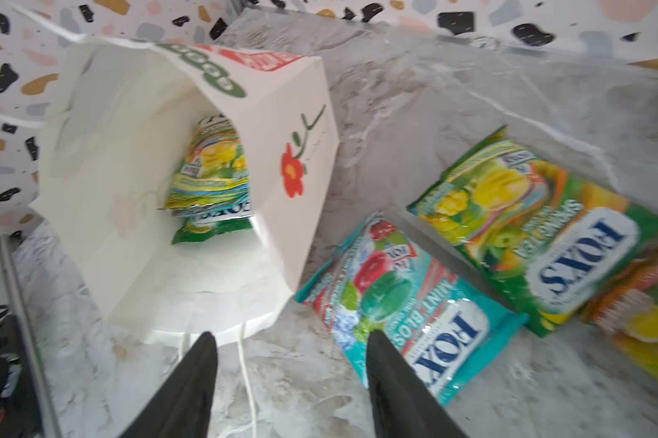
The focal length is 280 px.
Left or right in the image: which way should the green-yellow packet at (539,231) be moved to line up with the gripper?
(1) left
(2) right
1
Which horizontal direction does the green-yellow packet at (539,231) take toward the white paper bag at (113,197) in this image, right or left?
(1) right
(2) left
2
Does the teal packet at (409,309) lie within 10 in of the gripper's fingertips in a direct line?
(1) Yes
(2) No
1
If the teal packet at (409,309) were slid to the white paper bag at (113,197), which way would it move in the image, down or up?
(1) down
(2) up
2
Is advancing the gripper 10 in too little to take its fingertips up to the green-yellow packet at (539,231)?
(1) Yes
(2) No
2
